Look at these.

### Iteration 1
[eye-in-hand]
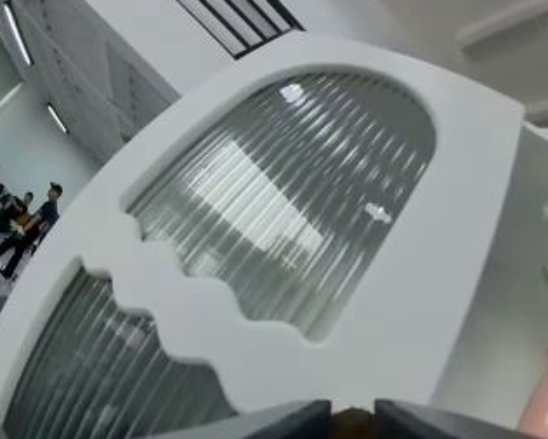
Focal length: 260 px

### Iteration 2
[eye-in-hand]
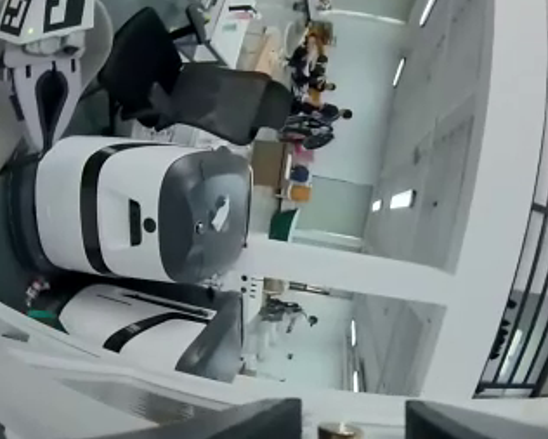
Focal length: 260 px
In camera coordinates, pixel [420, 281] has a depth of 1423 millimeters.
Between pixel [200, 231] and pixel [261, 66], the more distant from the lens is pixel [261, 66].
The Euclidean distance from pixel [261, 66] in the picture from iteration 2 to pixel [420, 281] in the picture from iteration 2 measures 3889 millimeters.
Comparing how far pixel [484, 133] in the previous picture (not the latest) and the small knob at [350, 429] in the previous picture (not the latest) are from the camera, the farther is pixel [484, 133] in the previous picture (not the latest).
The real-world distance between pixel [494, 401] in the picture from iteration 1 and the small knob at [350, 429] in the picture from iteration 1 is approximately 323 millimeters.
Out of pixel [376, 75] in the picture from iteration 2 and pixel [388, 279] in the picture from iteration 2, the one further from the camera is pixel [376, 75] in the picture from iteration 2.
